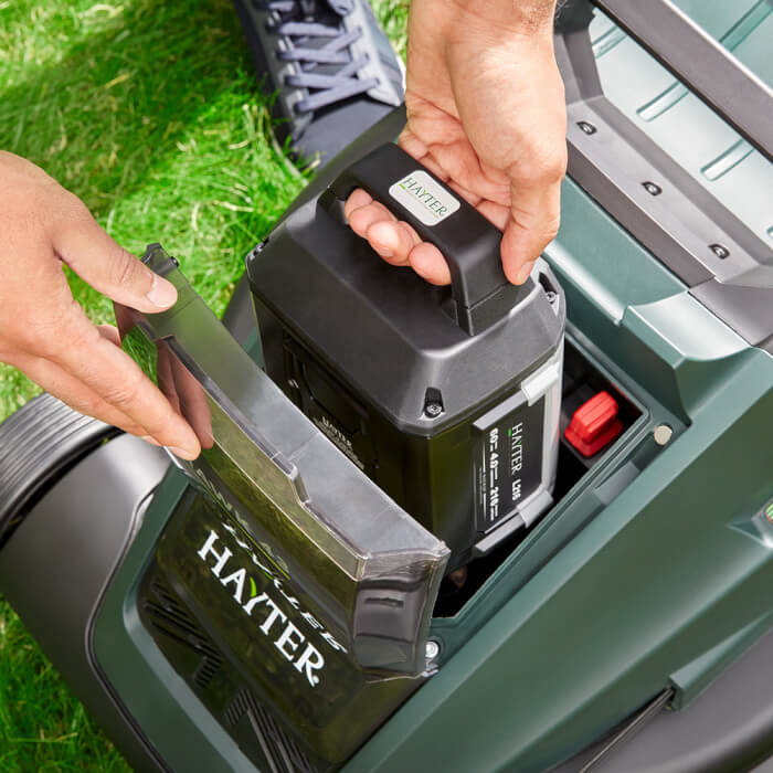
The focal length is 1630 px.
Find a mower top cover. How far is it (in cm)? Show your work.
Location: (285, 496)
Edge pixels: (146, 254), (417, 671)
Apparent size = √((417 − 146)² + (671 − 254)²) = 497 px
Real size ≈ 23.4 cm
Distance from the camera = focal length × real size / apparent size = 1630 × 23.4 / 497 = 76.7 cm
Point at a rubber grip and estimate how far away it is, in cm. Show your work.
Location: (444, 233)
Edge pixels: (364, 156), (510, 304)
Apparent size = √((510 − 364)² + (304 − 156)²) = 208 px
Real size ≈ 10.1 cm
Distance from the camera = focal length × real size / apparent size = 1630 × 10.1 / 208 = 79.1 cm
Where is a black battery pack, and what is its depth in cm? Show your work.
Location: (420, 356)
Edge pixels: (317, 197), (526, 525)
Apparent size = √((526 − 317)² + (525 − 197)²) = 389 px
Real size ≈ 19.3 cm
Distance from the camera = focal length × real size / apparent size = 1630 × 19.3 / 389 = 80.9 cm
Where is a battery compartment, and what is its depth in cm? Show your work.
Location: (565, 474)
Edge pixels: (453, 615), (607, 377)
Apparent size = √((607 − 453)² + (615 − 377)²) = 283 px
Real size ≈ 16.0 cm
Distance from the camera = focal length × real size / apparent size = 1630 × 16.0 / 283 = 92.2 cm
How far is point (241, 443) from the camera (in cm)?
76.1
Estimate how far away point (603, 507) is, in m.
0.84
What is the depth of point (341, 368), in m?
0.80
